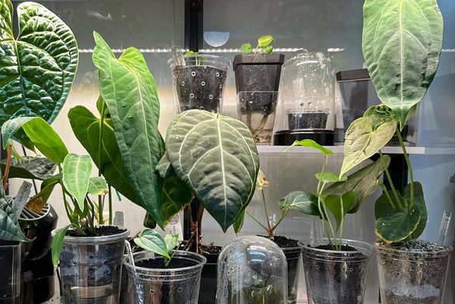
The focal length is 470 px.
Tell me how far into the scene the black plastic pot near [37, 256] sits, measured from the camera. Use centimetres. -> around 66.4cm
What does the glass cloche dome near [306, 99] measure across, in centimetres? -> around 9.0cm
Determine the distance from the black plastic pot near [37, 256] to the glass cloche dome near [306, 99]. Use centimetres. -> around 47.3cm
